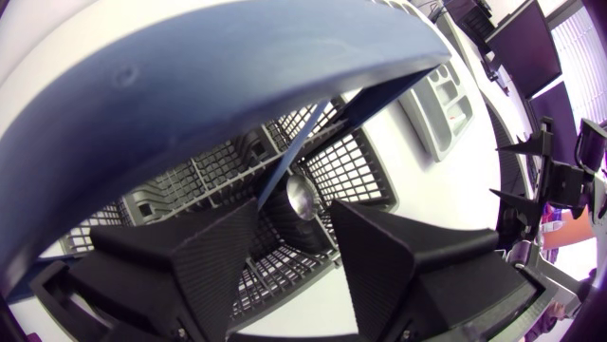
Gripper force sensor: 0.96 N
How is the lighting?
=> The scene is brightly lit, with the white surfaces looking almost washed out.
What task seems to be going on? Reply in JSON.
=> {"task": "picking up or placing a utensil at a rack"}
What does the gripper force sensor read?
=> The gripper force sensor reads 0.96 N.
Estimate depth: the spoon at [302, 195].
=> 12.9 cm.
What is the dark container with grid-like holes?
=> It looks like a plastic basket or dish rack.
